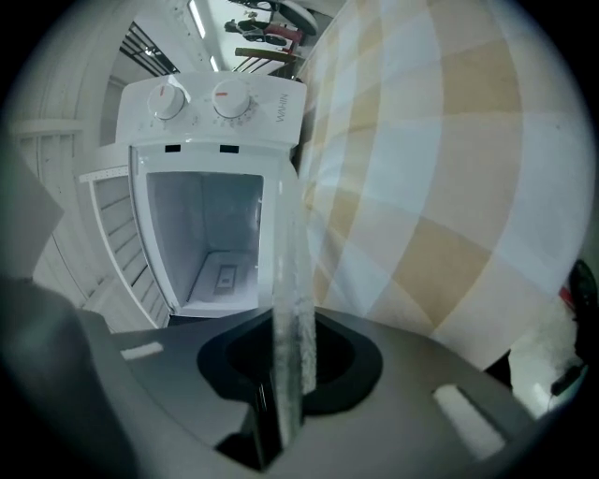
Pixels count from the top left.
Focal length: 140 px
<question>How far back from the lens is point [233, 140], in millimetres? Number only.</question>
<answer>143</answer>
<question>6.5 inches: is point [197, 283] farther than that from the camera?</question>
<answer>Yes</answer>
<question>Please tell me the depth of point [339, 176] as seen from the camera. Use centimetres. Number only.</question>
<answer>10.4</answer>
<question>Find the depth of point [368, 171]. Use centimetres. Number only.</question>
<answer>7.6</answer>
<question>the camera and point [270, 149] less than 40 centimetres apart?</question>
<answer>Yes</answer>
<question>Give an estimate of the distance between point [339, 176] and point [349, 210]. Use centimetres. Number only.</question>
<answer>3.2</answer>
